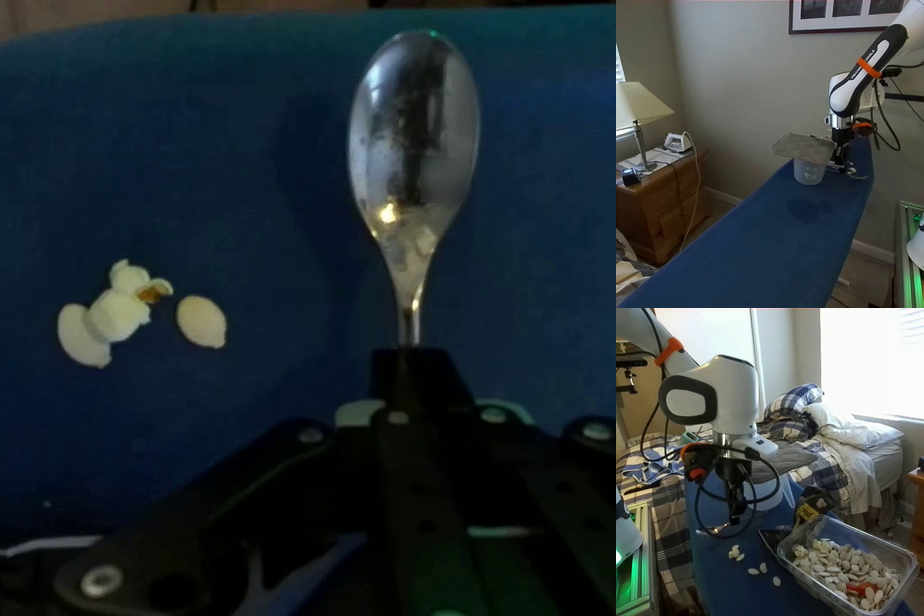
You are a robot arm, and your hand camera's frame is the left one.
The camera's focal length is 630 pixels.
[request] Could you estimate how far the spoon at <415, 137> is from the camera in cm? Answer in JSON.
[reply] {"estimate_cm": 16.4}
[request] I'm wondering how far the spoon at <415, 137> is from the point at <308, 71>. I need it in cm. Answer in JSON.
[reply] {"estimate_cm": 3.9}
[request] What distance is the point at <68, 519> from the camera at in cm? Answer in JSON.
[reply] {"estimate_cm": 19.0}
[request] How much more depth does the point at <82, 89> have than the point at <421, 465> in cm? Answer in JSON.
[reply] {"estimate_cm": 7.0}
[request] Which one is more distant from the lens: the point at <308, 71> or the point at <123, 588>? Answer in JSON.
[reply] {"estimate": "point at <308, 71>"}
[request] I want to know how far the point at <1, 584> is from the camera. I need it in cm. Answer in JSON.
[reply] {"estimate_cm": 17.5}
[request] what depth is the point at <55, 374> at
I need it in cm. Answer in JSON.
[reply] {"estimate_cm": 18.6}
